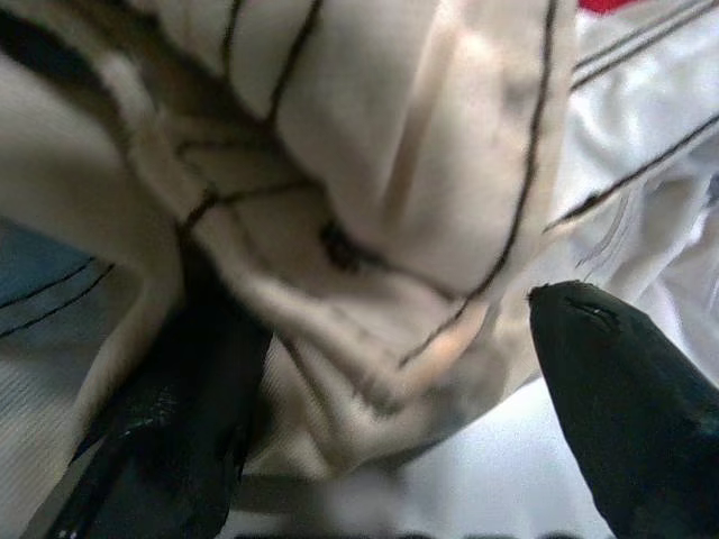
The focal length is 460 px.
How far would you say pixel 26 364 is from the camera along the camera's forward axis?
0.253ft

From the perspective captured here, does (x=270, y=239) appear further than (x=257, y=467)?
No

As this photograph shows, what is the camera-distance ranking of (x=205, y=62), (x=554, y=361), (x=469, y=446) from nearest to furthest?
(x=205, y=62)
(x=554, y=361)
(x=469, y=446)

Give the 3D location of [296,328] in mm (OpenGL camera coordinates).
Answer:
(-10, -9, -69)

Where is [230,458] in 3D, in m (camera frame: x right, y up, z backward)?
(-0.021, -0.029, -0.070)

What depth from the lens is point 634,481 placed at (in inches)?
2.63

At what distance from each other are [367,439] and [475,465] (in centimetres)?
5.4

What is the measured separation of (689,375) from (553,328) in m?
0.024

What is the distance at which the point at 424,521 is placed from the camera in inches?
4.60

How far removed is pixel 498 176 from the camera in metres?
0.065

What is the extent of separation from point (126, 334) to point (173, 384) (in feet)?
0.040

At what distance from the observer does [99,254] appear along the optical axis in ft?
0.213

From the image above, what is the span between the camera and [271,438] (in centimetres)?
8.7

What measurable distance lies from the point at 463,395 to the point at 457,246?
0.057 meters

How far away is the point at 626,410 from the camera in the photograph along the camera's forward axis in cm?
6.8

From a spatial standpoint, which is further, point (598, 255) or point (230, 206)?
point (598, 255)

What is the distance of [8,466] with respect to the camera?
0.074 meters

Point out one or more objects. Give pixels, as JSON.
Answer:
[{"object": "cream jacket", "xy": [393, 202]}]
